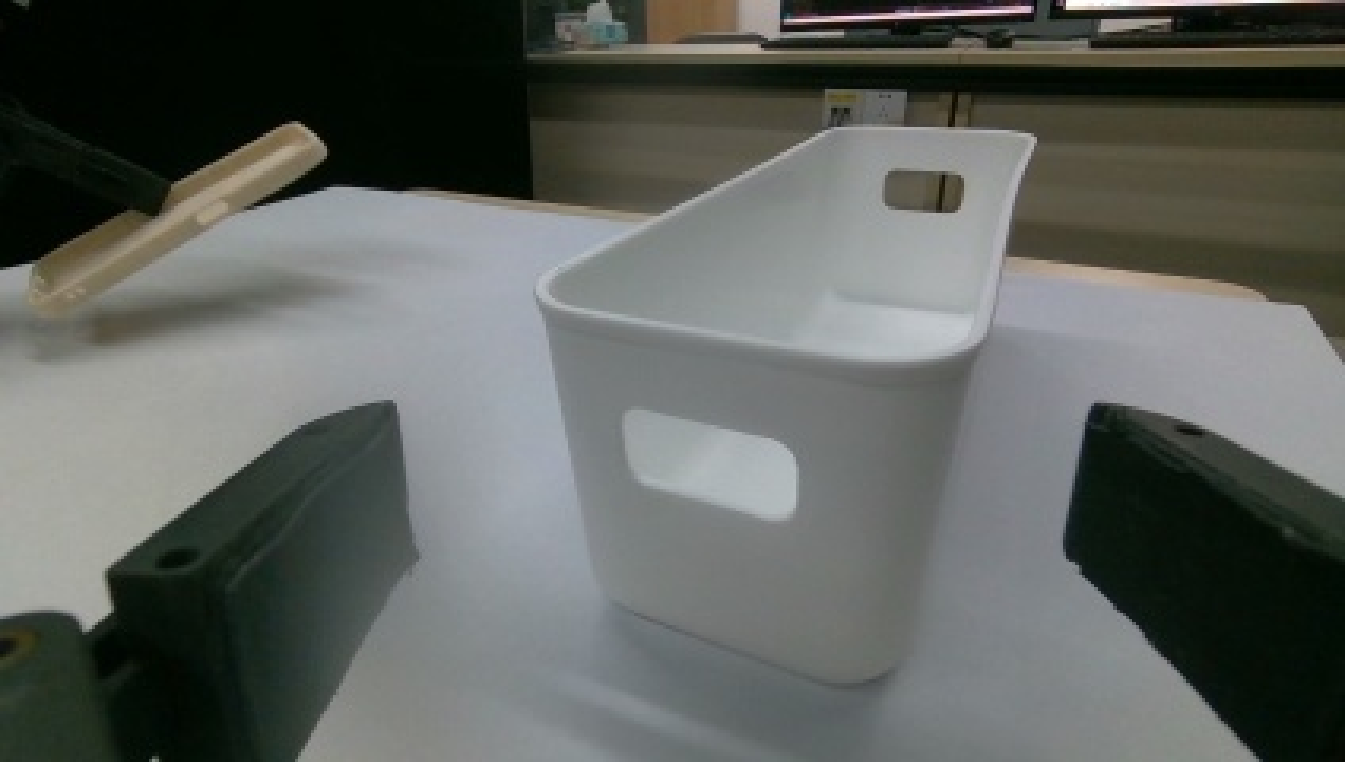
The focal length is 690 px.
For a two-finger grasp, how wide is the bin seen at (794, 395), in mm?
86
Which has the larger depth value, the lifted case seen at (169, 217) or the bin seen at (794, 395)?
lifted case
